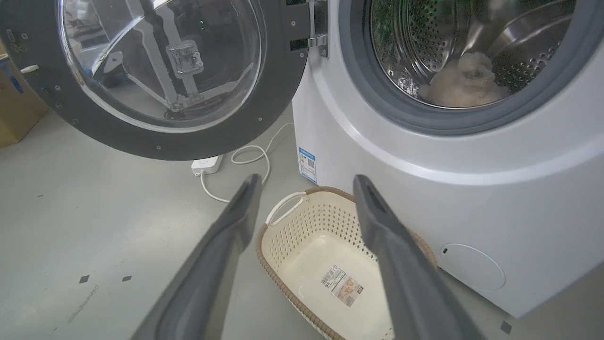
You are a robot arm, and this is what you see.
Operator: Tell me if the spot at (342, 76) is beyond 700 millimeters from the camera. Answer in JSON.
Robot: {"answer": false}
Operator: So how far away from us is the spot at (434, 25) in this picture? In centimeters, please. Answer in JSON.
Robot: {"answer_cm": 62}
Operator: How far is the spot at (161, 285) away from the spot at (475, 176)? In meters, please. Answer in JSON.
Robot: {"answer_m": 0.71}
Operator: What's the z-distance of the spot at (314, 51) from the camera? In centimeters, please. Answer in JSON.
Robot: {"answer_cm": 49}
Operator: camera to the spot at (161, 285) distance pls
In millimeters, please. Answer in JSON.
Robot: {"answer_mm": 554}
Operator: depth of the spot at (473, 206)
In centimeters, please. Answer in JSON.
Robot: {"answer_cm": 38}
